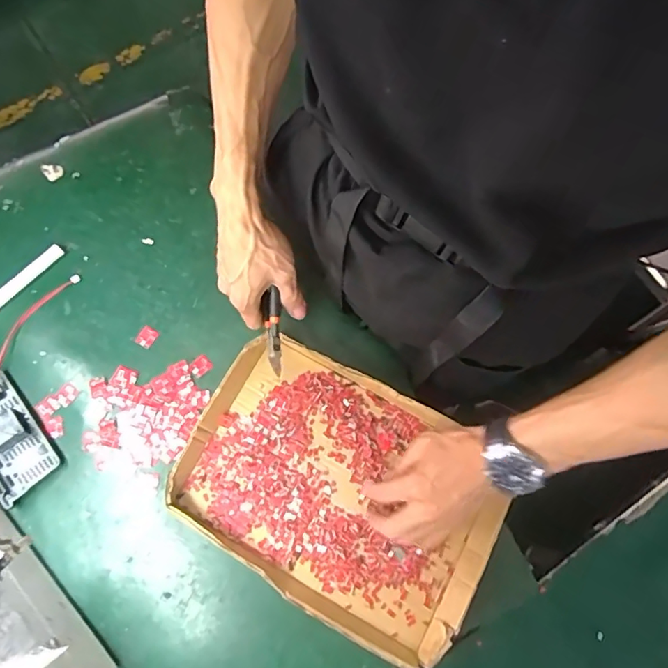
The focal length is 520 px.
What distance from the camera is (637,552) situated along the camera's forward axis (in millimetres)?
601

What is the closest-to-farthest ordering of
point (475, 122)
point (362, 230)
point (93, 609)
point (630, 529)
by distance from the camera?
point (475, 122) < point (362, 230) < point (93, 609) < point (630, 529)

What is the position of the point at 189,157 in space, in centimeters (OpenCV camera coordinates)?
(-19.1, -23.2, 66.7)

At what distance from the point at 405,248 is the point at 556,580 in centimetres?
42.1

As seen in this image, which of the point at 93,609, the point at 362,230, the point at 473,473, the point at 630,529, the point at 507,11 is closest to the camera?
the point at 507,11

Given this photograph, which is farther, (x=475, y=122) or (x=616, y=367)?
(x=616, y=367)

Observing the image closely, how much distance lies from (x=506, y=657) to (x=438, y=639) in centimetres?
8.9

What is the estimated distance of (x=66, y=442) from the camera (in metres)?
0.571

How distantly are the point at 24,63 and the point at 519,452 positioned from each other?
69.58 inches

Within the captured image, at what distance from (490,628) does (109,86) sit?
166.5 cm

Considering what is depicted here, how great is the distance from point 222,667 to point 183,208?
527 mm

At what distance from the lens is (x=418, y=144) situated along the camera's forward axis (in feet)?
1.011

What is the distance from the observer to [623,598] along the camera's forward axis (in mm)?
584

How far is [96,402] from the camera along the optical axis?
58.4 centimetres

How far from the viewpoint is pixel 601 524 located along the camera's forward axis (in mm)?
615

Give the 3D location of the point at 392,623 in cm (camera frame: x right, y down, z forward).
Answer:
(6.1, 30.3, 55.2)

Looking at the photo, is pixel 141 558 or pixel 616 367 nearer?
pixel 616 367

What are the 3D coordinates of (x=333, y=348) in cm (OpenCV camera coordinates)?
(-0.1, 1.7, 61.9)

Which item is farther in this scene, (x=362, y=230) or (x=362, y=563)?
(x=362, y=563)

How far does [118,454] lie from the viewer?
1.872 ft

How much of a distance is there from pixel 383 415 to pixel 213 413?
19.6 cm

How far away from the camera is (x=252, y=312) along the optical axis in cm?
53.0

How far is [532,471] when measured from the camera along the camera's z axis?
0.456 meters
